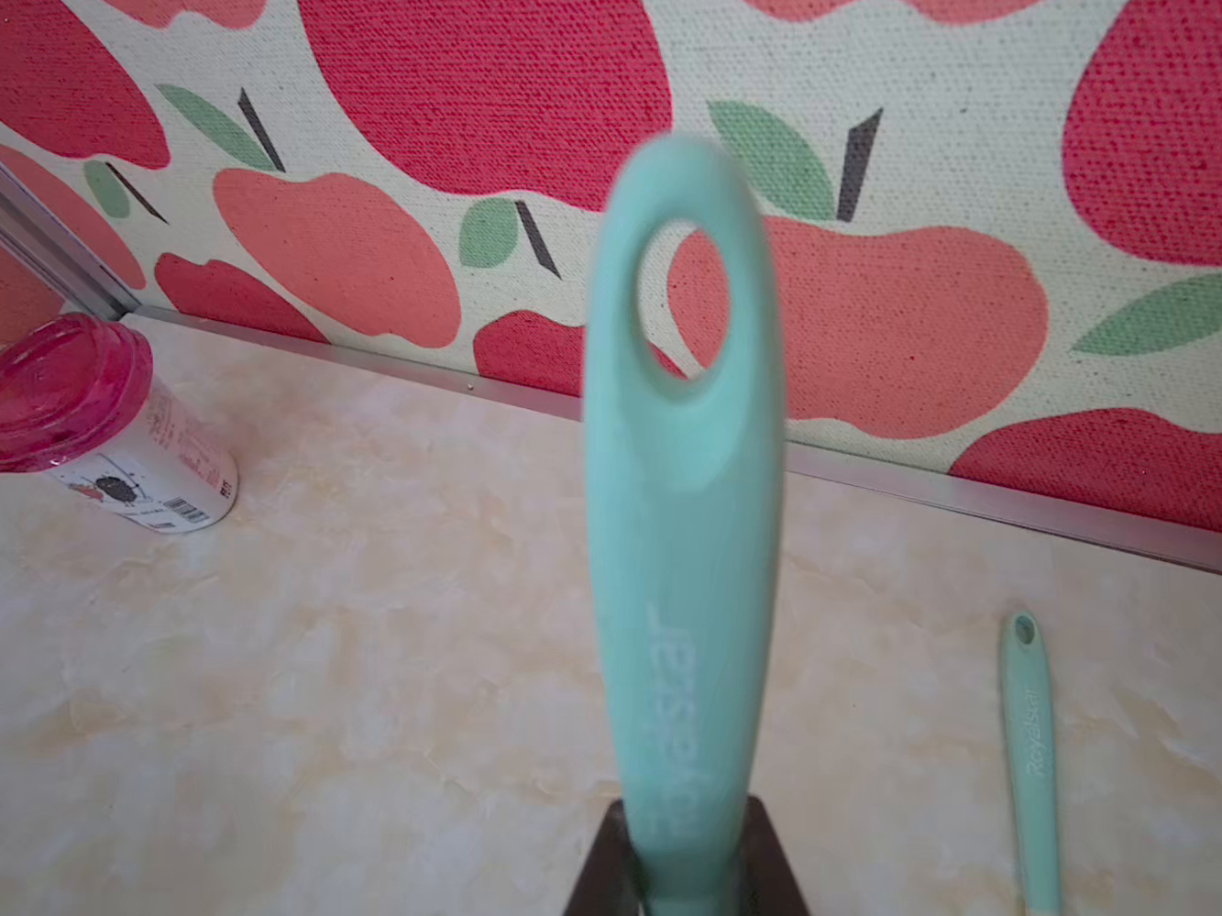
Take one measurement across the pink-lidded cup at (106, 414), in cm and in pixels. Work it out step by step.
True size ≈ 9.0 cm
Endpoints: (79, 493), (136, 332)
Size in the image = √((136 − 79)² + (493 − 332)²) = 171 px
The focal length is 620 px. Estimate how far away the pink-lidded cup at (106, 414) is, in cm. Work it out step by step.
Distance from the camera = focal length × true size ÷ size in the image = 620 × 9.0 ÷ 171 = 32.6 cm
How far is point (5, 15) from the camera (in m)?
0.354
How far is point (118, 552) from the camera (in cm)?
39.9
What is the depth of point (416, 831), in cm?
28.5
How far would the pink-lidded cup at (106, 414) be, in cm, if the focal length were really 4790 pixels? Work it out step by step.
Distance from the camera = focal length × true size ÷ size in the image = 4790 × 9.0 ÷ 171 = 252.1 cm
